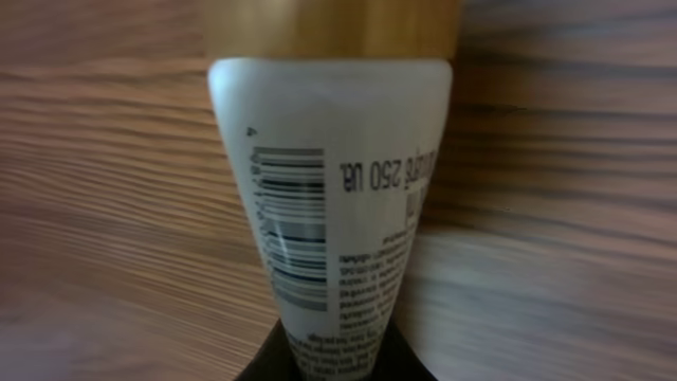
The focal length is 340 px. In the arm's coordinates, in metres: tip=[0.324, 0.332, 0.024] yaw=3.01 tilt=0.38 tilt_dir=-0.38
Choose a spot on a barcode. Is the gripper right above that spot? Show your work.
Barcode: pixel (290, 168)
Where the gripper would land: (366, 260)
Offset right in the image ≈ 0.002 m
Offset up in the image ≈ 0.049 m
Image right, in the arm's axes = (cos(yaw), sin(yaw)) = (cos(3.01), sin(3.01)) = (-0.991, 0.131)
Image up, in the arm's axes = (-sin(yaw), cos(yaw)) = (-0.131, -0.991)
Move = offset right * image right + offset up * image up = 0.002 * (-0.991, 0.131) + 0.049 * (-0.131, -0.991) = (-0.008, -0.048) m
Target = tip + move = (0.324, 0.332) + (-0.008, -0.048) = (0.316, 0.284) m
Distance to move = sqrt((-0.008)^2 + (-0.048)^2) = 0.049 m
Lined up (within 0.02 m)? 0.049 >= 0.02, so no
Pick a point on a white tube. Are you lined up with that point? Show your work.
White tube: pixel (332, 123)
Where the gripper would land: (366, 260)
Offset right in the image ≈ 0.009 m (measured parallel to the ground, though from here the point appears left of the landing spot)
Offset up in the image ≈ 0.057 m
Image right, in the arm's axes = (cos(yaw), sin(yaw)) = (cos(3.01), sin(3.01)) = (-0.991, 0.131)
Image up, in the arm's axes = (-sin(yaw), cos(yaw)) = (-0.131, -0.991)
Move = offset right * image right + offset up * image up = 0.009 * (-0.991, 0.131) + 0.057 * (-0.131, -0.991) = (-0.016, -0.055) m
Target = tip + move = (0.324, 0.332) + (-0.016, -0.055) = (0.308, 0.277) m
Distance to move = sqrt((-0.016)^2 + (-0.055)^2) = 0.057 m
Lined up (within 0.02 m)? 0.057 >= 0.02, so no
